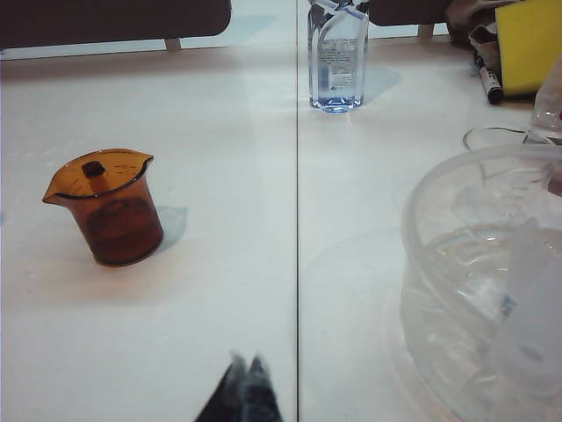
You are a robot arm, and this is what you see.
range to the amber cup: 25 cm.
estimated depth of pixel <194, 156>: 39 cm.
pixel <194, 91> or pixel <90, 51> in front: Pixel <194, 91>.
